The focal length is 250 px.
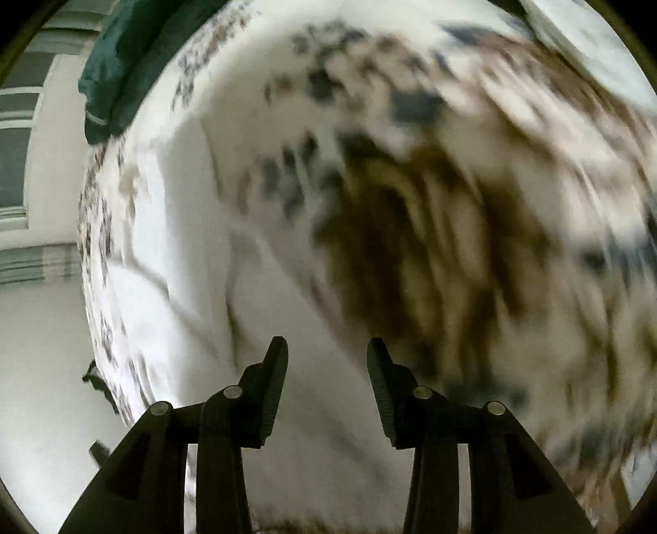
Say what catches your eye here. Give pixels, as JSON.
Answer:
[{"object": "patterned bedspread", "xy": [575, 288]}, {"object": "striped wall", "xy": [55, 164]}]

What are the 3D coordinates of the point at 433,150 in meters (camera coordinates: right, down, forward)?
(0.065, -0.076, 0.129)

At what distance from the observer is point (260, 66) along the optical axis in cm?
18.5

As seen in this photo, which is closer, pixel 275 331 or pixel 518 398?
pixel 518 398

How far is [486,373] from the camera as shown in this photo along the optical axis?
0.122 m

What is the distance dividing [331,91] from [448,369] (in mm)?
211

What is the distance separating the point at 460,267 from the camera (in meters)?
0.128

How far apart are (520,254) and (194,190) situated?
0.929ft

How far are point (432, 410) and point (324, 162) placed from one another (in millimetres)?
159

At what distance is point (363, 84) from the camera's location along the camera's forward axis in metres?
0.143

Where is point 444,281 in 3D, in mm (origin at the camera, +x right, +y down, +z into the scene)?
(67, 2, 133)

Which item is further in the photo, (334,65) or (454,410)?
(334,65)

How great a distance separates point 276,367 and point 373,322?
7.5cm

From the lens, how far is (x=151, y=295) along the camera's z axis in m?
0.281

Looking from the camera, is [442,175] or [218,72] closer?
[442,175]

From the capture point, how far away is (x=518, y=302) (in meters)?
0.113

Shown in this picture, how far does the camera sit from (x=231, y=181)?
20.1 centimetres

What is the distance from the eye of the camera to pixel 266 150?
0.185m
